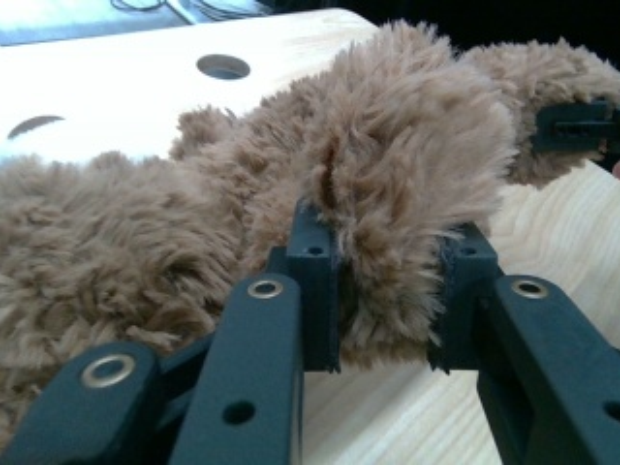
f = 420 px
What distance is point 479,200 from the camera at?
9.4cm.
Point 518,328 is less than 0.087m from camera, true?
Yes.
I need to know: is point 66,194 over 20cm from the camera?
No.
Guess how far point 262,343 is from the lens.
6.3cm.
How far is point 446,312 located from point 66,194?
11.4cm.
